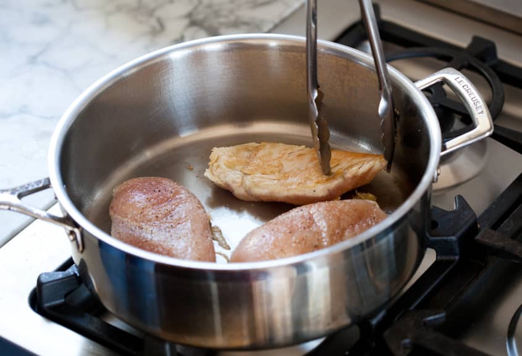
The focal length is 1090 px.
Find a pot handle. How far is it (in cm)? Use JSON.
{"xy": [469, 104], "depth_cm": 75.2}
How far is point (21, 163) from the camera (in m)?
0.87
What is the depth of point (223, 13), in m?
1.03
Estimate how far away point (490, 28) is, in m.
0.97
